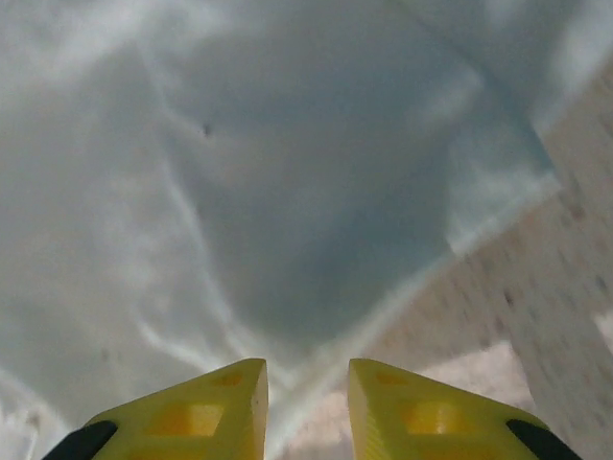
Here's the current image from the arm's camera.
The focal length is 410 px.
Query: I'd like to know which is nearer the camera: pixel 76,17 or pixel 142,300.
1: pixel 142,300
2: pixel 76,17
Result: 2
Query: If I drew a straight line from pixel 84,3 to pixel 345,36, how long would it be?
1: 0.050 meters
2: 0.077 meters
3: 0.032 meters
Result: 2
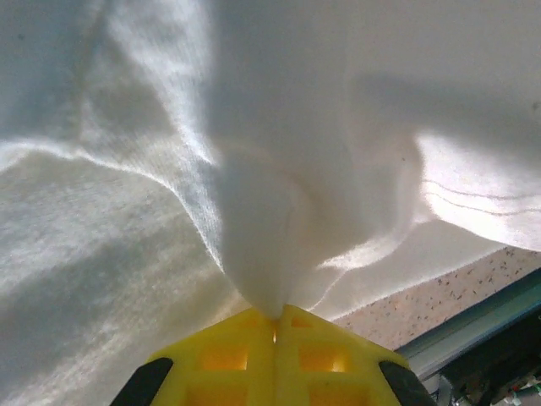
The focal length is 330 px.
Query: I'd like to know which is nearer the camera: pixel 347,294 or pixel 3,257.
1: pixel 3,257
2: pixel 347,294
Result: 1
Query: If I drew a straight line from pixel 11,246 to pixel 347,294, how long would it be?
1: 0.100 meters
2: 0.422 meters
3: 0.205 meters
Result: 1
